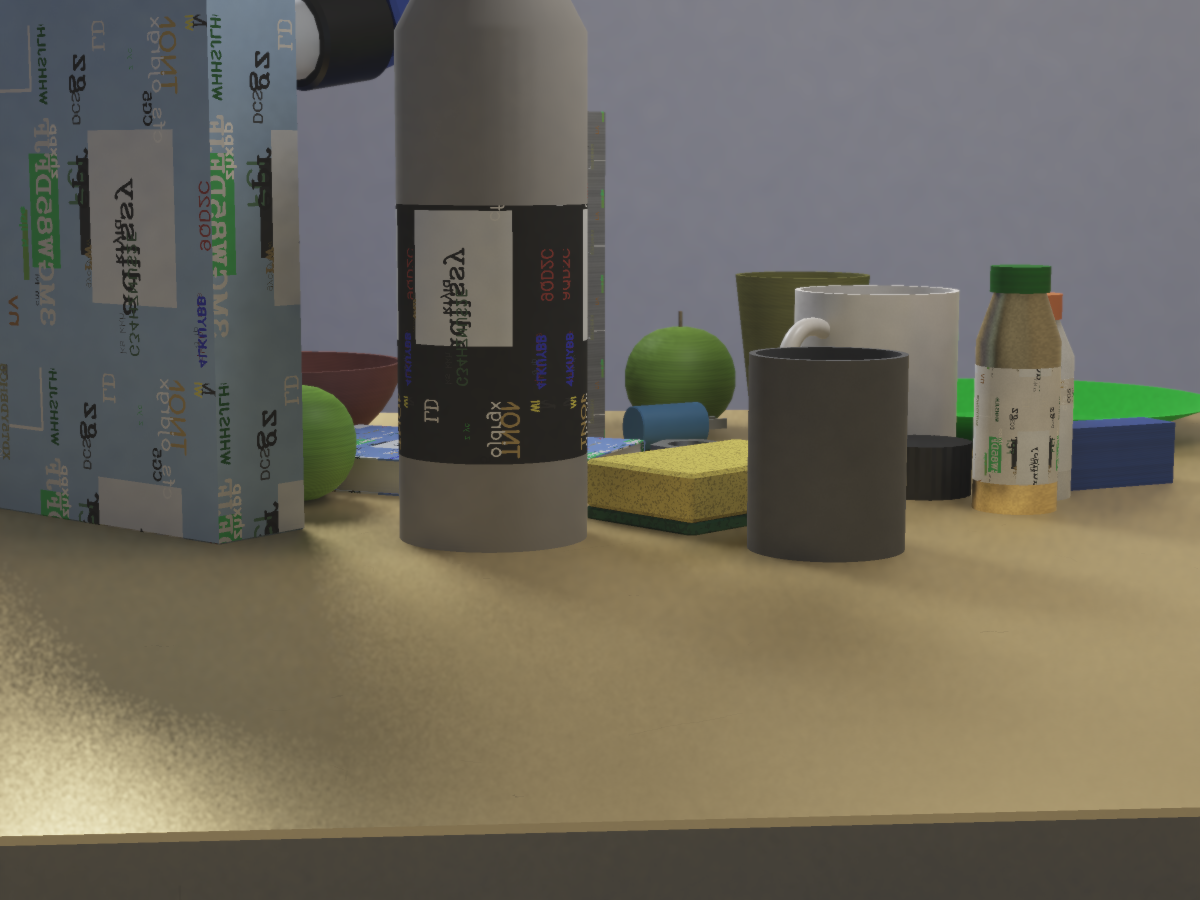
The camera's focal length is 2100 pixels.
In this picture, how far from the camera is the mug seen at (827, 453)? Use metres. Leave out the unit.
0.914
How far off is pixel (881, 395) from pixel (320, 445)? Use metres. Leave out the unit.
0.299
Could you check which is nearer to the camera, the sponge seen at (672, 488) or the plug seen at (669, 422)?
sponge
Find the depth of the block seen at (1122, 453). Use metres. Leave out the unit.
1.134
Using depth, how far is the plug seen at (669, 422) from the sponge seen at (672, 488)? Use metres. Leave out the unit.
0.288
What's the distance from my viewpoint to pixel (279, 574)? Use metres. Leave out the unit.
0.892
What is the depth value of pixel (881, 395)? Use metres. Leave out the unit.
0.917
